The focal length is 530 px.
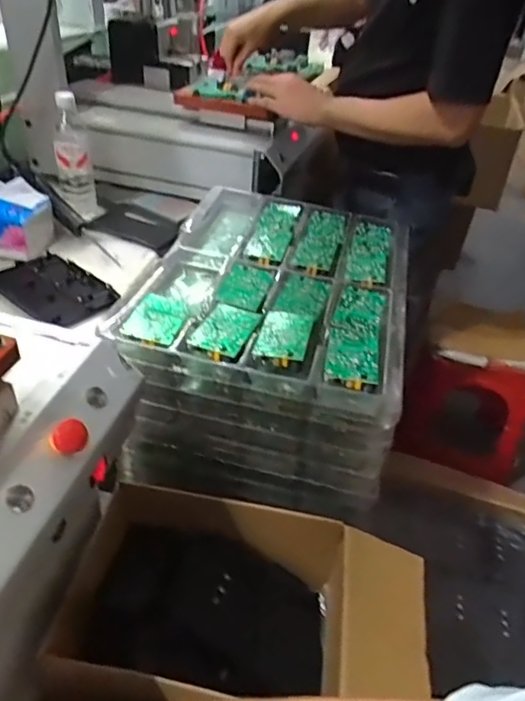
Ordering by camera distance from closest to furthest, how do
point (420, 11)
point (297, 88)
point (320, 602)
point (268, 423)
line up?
point (268, 423), point (320, 602), point (420, 11), point (297, 88)

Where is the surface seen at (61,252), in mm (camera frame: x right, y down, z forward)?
(-348, -170, 917)

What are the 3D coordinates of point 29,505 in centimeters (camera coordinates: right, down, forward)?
(-18.2, 12.1, 41.5)

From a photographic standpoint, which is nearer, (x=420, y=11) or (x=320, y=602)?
(x=320, y=602)

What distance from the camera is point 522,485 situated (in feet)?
5.334

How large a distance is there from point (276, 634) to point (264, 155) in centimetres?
77.1

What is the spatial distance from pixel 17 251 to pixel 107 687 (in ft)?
2.120

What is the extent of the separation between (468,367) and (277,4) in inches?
34.85

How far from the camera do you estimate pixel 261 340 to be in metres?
0.630

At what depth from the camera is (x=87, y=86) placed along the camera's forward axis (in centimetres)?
114.3

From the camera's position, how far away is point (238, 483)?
71.5 centimetres

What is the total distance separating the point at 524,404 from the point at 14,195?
1194mm

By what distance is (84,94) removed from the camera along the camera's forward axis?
1.115 metres

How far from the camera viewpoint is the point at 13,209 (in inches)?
33.27

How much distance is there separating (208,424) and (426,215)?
0.671 m

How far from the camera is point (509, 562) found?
0.962 meters

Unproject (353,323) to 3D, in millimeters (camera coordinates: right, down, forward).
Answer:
(116, -34, 674)

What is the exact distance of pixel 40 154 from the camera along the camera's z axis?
1062 millimetres

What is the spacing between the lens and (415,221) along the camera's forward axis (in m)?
1.084

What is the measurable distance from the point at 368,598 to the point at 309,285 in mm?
402

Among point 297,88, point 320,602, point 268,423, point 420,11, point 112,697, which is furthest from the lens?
point 297,88

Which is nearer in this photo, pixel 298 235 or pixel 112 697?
pixel 112 697

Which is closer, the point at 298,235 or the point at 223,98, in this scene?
the point at 298,235
